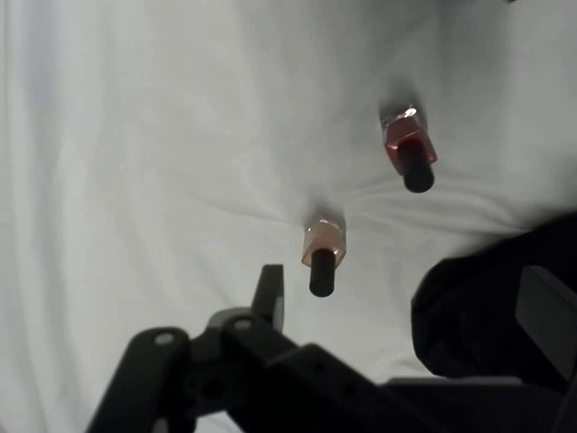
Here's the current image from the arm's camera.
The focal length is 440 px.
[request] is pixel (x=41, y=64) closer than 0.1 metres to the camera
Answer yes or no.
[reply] no
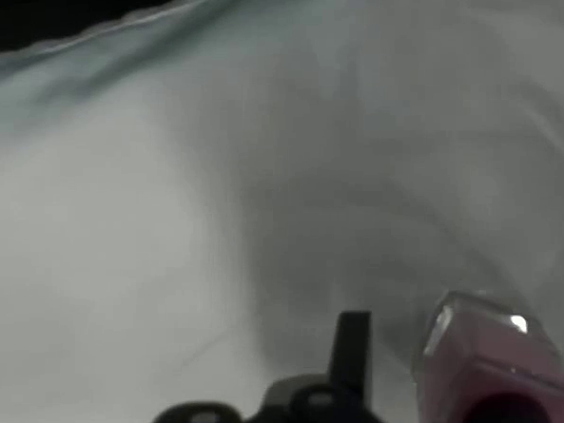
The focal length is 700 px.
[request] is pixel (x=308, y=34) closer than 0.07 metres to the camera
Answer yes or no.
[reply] no
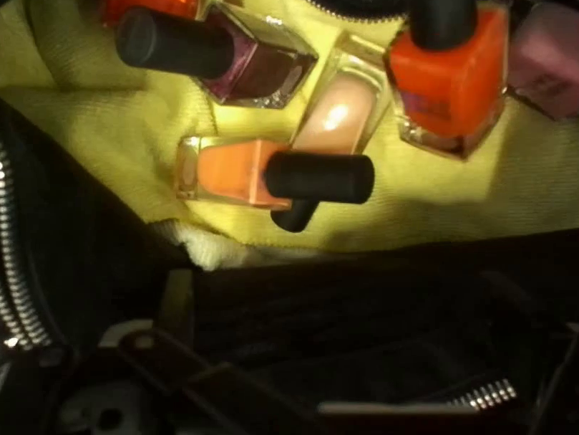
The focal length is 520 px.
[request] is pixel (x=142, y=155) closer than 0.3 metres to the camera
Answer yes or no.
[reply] yes
